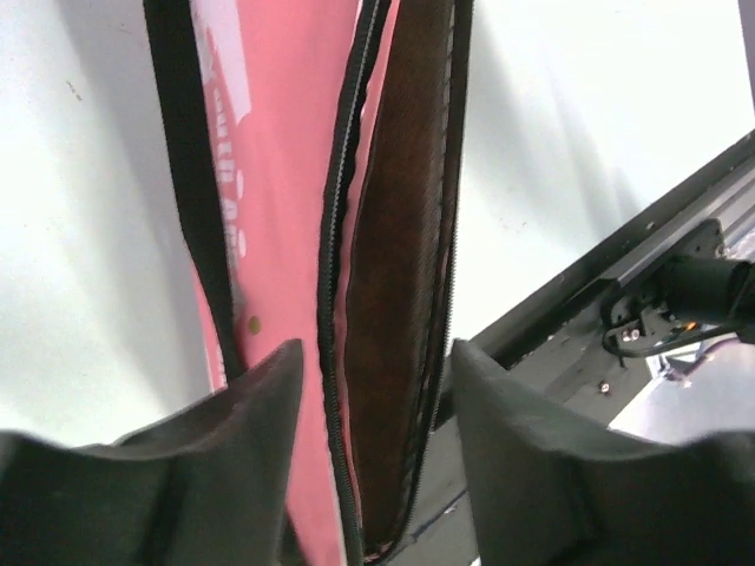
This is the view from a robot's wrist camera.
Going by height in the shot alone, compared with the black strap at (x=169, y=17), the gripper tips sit lower.
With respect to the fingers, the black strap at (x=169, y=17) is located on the left.
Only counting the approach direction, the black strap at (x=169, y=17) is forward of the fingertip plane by 16.6 cm.
